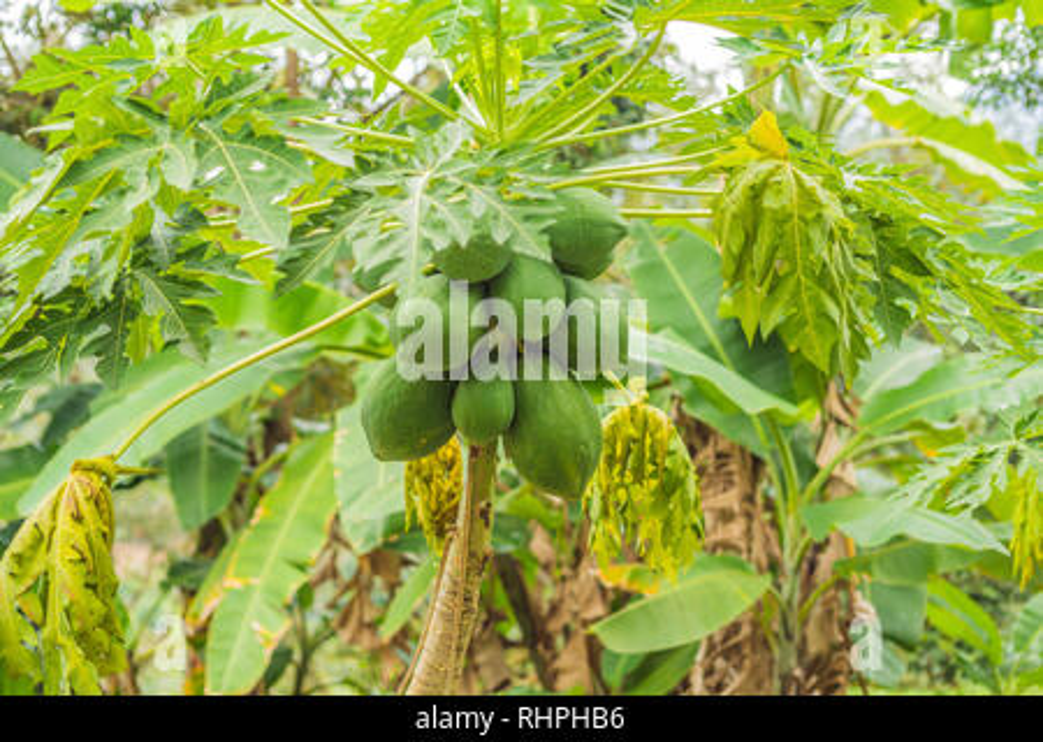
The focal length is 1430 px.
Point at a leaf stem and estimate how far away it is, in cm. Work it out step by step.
Pixel: (251, 362)
Edges: (112, 455), (397, 284)
Apparent size = √((397 - 112)² + (455 - 284)²) = 332 px
Real size ≈ 46.1 cm
Distance = focal length × real size / apparent size = 1430 × 46.1 / 332 = 198.6 cm
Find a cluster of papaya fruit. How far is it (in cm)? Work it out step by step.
Pixel: (513, 399)
Edges: (420, 457), (601, 195)
Apparent size = √((601 - 420)² + (457 - 195)²) = 318 px
Real size ≈ 43.4 cm
Distance = focal length × real size / apparent size = 1430 × 43.4 / 318 = 195.2 cm
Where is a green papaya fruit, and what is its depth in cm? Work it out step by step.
Pixel: (555, 434)
Edges: (545, 365), (566, 497)
Apparent size = √((566 - 545)² + (497 - 365)²) = 134 px
Real size ≈ 18.1 cm
Distance = focal length × real size / apparent size = 1430 × 18.1 / 134 = 193.2 cm
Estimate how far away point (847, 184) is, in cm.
194.9
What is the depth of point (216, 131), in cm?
188.2
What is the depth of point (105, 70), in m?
1.900
